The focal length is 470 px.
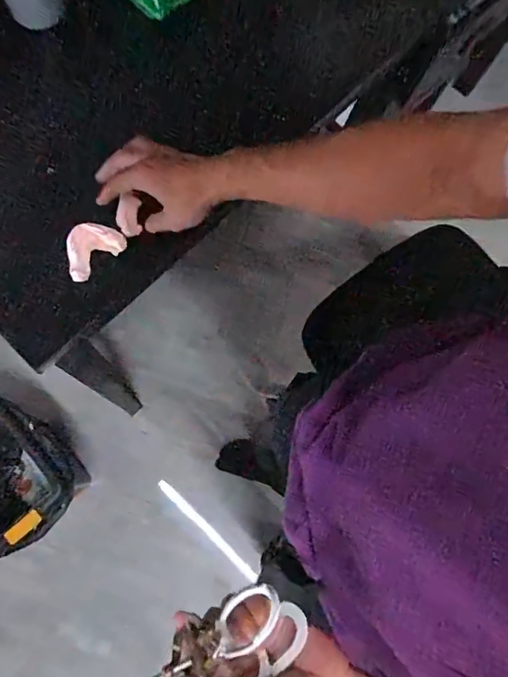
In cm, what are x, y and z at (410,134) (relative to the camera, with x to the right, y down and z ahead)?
(14.4, -19.0, 46.4)

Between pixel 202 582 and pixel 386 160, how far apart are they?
116.7cm

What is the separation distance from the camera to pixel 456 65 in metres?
0.997

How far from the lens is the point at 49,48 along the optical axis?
0.679 metres

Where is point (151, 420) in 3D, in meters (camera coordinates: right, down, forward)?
(-0.287, 0.231, 1.273)

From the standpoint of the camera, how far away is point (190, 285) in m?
1.360

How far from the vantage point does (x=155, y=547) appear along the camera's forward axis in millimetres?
1256

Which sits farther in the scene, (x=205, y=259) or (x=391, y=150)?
(x=205, y=259)

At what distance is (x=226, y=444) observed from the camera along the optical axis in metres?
1.294

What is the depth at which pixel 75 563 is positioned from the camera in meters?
1.217

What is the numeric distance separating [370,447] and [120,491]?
104.2 centimetres

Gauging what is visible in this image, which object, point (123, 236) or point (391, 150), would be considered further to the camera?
point (123, 236)

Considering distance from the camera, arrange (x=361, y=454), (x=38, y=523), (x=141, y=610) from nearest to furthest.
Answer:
(x=361, y=454) < (x=38, y=523) < (x=141, y=610)

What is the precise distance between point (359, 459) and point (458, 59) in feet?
3.051

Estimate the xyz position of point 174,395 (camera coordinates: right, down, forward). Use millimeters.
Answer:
(-229, 166, 1313)

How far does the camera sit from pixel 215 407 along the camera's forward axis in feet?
4.348

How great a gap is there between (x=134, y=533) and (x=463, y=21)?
1.383 m

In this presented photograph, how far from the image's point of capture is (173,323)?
4.452ft

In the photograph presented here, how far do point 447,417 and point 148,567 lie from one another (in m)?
1.155

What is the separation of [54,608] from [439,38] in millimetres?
1577

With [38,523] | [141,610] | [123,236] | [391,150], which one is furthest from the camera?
[141,610]

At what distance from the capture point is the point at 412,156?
47.0 centimetres

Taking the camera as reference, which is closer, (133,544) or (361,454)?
(361,454)
